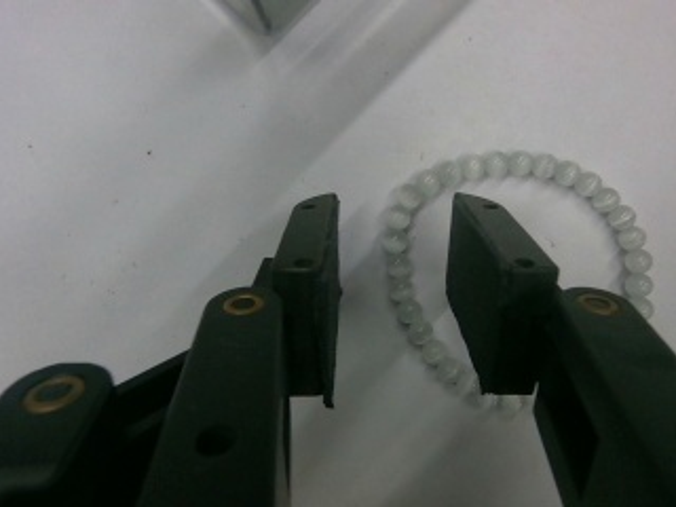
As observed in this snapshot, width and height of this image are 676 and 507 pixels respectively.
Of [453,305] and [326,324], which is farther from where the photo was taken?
[453,305]

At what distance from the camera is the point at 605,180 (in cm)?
10.9

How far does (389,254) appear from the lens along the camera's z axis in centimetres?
11.2

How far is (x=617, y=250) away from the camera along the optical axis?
4.29 inches

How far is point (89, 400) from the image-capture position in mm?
59

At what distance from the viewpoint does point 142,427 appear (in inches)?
2.61

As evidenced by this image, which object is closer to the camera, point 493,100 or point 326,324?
point 326,324

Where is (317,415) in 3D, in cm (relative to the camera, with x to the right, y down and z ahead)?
(-0.5, 4.0, 11.4)

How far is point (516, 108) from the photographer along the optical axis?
0.11 m

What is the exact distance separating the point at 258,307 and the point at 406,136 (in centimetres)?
6.2

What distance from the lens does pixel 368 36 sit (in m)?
0.11

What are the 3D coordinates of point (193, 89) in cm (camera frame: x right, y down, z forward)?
(-3.6, -4.1, 11.6)

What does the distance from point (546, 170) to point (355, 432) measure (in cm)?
8.0

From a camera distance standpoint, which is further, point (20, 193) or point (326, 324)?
point (20, 193)

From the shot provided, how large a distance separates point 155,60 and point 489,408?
0.12m

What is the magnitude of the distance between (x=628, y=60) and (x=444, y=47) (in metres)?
0.05

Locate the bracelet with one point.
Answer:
(636, 263)

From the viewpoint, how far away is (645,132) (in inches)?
4.28
